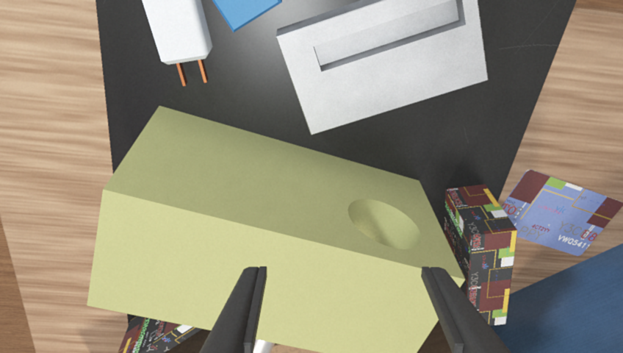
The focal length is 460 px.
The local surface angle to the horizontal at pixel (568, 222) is 0°.
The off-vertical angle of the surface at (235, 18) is 90°.
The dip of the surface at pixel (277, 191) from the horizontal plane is 90°.
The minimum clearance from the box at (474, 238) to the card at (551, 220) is 0.5 centimeters.
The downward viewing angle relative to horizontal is 60°.
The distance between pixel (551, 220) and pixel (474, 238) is 10.3 centimeters.
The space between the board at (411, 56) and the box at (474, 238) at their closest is 8.0 centimeters.
